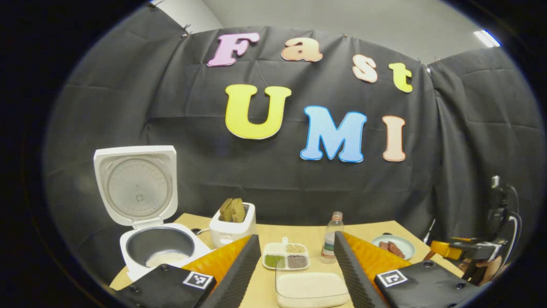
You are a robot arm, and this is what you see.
Looking through the camera, the spot at pixel (358, 63) is about eight hundred two millimetres away.
From the spot at pixel (350, 171) to the spot at pixel (358, 63) it is seven hundred fifty-nine millimetres.
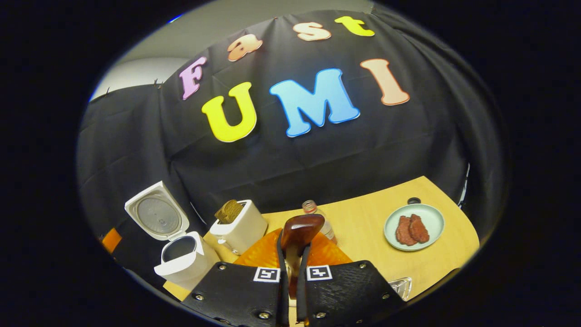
Looking through the camera, the spot at pixel (293, 177) is about six hundred ninety millimetres away.
From the spot at pixel (244, 147) to the spot at pixel (280, 156) it is one hundred eighty-six millimetres.
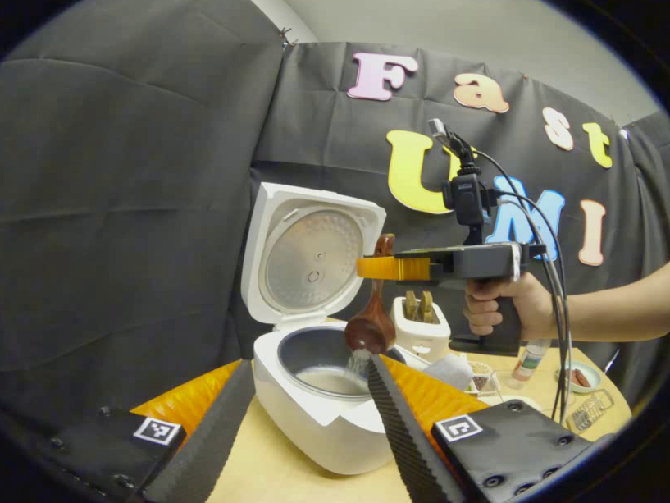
Looking through the camera, the spot at pixel (175, 403) is about seventy-eight millimetres away.
From the spot at pixel (430, 96) to the spot at pixel (277, 183) it is seven hundred sixty-eight millimetres.
